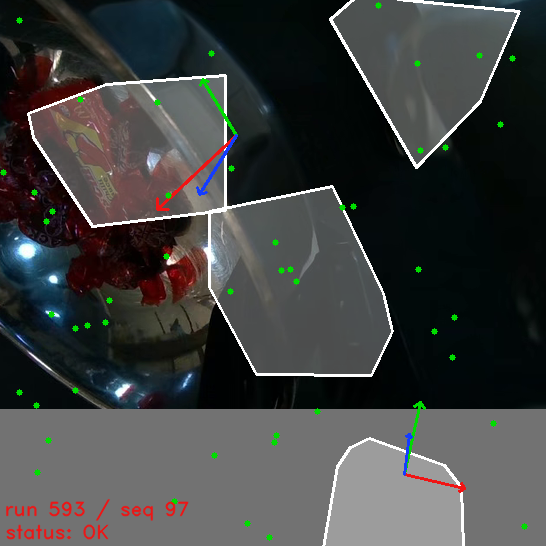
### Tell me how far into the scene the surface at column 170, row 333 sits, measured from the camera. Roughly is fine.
About 18 cm.

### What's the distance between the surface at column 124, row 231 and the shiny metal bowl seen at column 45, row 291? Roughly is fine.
About 8 cm.

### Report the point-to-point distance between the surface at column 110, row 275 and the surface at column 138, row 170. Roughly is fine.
About 6 cm.

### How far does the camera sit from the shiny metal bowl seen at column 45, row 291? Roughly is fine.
About 20 cm.

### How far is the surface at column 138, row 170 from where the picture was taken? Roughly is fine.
About 14 cm.

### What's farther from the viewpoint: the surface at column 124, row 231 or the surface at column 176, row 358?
The surface at column 176, row 358.

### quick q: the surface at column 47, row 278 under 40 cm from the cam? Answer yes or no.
Yes.

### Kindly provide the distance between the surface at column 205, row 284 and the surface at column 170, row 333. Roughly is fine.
About 4 cm.

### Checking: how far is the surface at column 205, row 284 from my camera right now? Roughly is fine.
About 16 cm.

